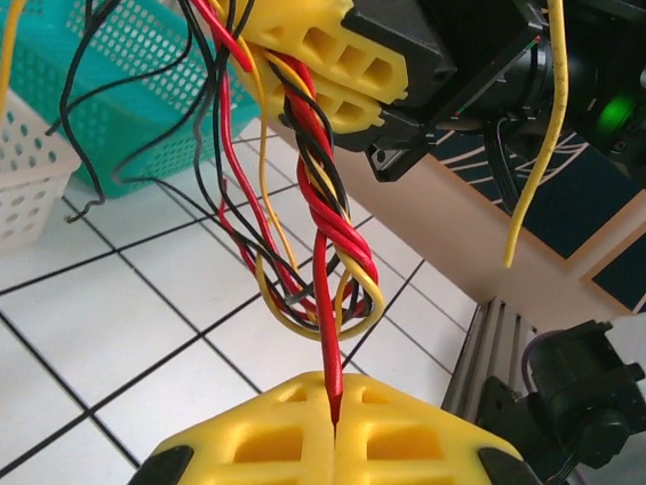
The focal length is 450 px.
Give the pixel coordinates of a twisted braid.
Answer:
(318, 174)

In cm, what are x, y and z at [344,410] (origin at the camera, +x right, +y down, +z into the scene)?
(0.4, 2.8, 7.6)

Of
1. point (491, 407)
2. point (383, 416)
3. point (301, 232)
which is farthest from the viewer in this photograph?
point (301, 232)

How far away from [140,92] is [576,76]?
51.3 centimetres

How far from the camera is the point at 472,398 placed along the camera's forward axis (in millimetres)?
474

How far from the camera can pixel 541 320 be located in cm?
69.1

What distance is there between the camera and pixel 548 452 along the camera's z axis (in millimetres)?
370

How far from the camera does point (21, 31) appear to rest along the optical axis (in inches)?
20.69

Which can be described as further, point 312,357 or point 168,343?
point 312,357

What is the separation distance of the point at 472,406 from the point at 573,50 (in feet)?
1.190

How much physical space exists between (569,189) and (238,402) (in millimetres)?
536

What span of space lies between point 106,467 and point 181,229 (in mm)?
226

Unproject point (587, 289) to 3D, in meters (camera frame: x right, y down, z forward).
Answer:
(0.383, 0.069, 0.650)

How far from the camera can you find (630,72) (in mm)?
209

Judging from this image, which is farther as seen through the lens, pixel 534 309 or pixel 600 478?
pixel 534 309

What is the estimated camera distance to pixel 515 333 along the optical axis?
0.647m

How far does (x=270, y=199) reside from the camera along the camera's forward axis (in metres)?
0.558

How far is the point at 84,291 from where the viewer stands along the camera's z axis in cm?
32.5
